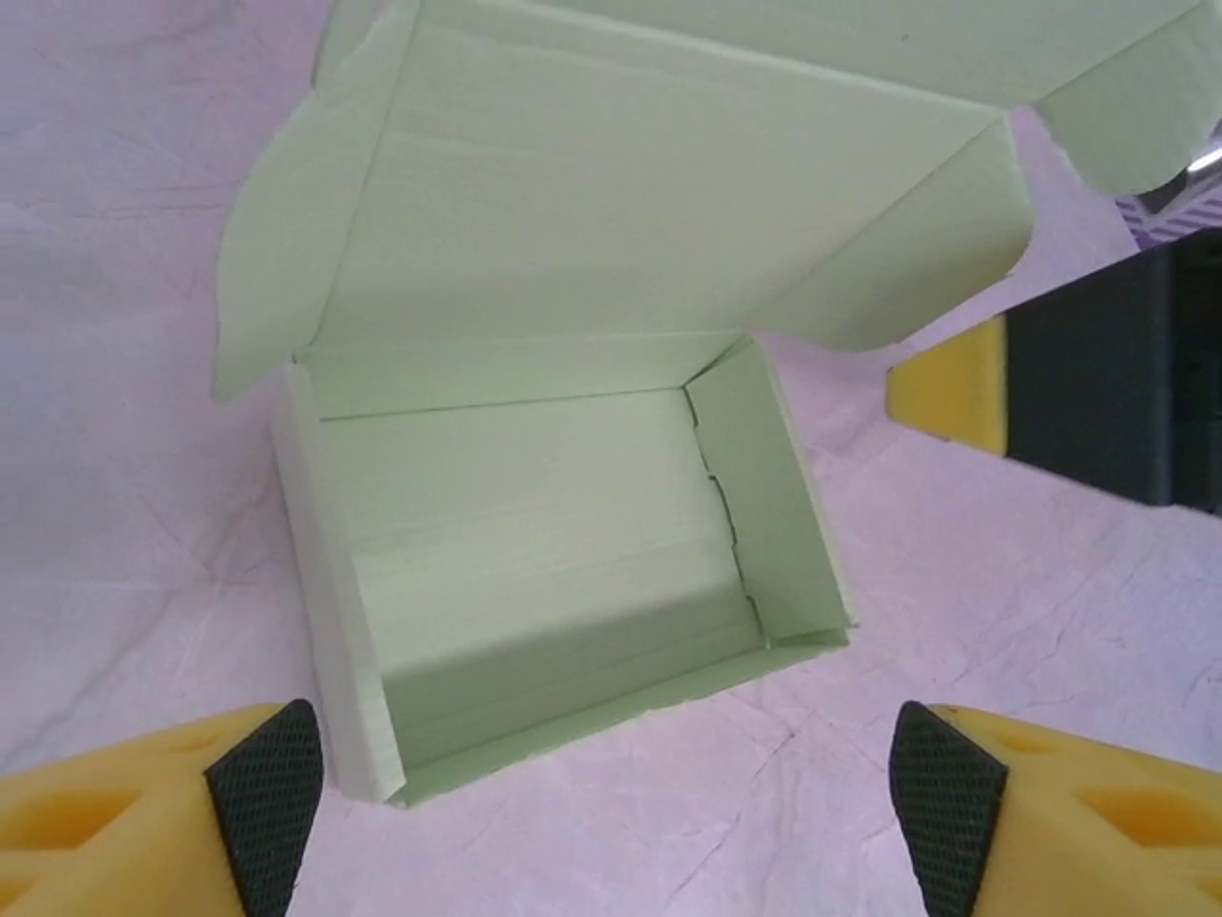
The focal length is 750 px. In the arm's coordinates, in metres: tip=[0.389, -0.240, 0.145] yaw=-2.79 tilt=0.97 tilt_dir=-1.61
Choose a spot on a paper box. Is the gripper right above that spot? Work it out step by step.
Paper box: at (554, 514)
Going straight down, the gripper lands at: (418, 764)
Offset right in the picture ≈ 0.049 m
Offset up in the picture ≈ 0.076 m
Picture right, in the arm's axes = (cos(yaw), sin(yaw)) = (cos(-2.79), sin(-2.79)) = (-0.939, -0.344)
Picture up, in the arm's axes = (-sin(yaw), cos(yaw)) = (0.344, -0.939)
Move = offset right · picture right + offset up · picture up = 0.049 · (-0.939, -0.344) + 0.076 · (0.344, -0.939) = (-0.020, -0.088) m
New position = tip + move = (0.389, -0.240) + (-0.020, -0.088) = (0.369, -0.328) m
Distance to move = √((-0.020)² + (-0.088)²) = 0.090 m
Lined up (within 0.02 m)? 0.090 ≥ 0.02, so no
